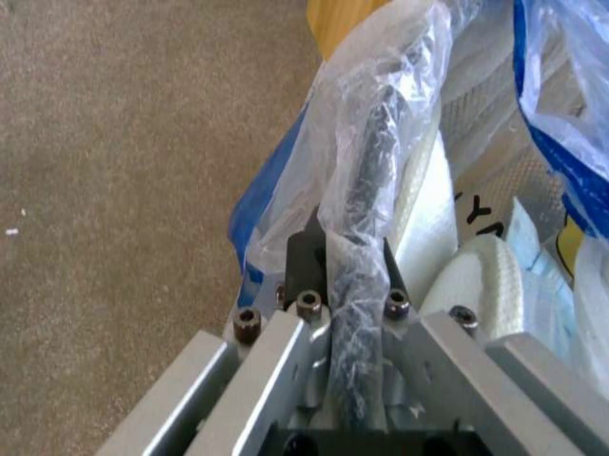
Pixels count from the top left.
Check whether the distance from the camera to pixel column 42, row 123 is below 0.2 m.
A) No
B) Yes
A)
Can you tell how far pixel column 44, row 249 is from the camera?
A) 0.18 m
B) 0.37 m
B)
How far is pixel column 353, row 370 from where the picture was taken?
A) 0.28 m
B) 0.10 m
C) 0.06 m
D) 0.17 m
B)
